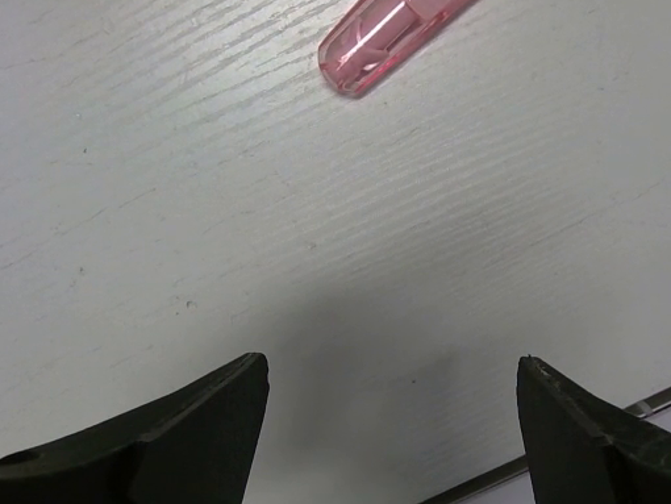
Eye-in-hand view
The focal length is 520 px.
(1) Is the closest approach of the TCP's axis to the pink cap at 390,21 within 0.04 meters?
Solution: nope
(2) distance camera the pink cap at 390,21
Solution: 0.176 meters
